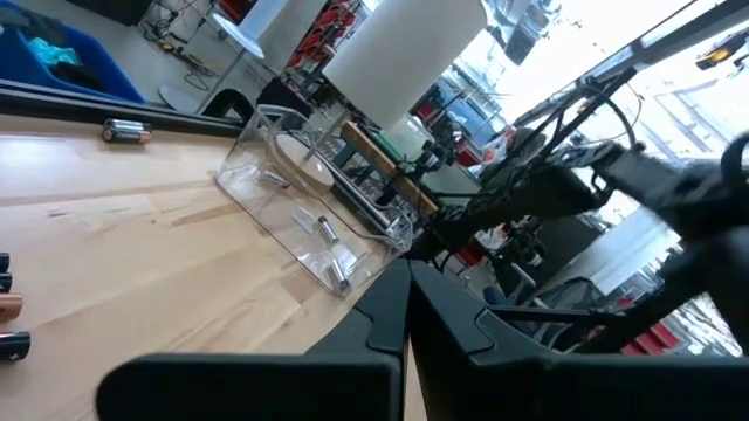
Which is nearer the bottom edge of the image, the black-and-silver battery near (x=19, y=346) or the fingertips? the black-and-silver battery near (x=19, y=346)
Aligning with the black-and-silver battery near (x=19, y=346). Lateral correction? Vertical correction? left: 7.6 inches, then down: 2.9 inches
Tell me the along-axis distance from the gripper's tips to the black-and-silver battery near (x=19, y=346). 2.4 inches
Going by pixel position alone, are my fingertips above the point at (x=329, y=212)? no
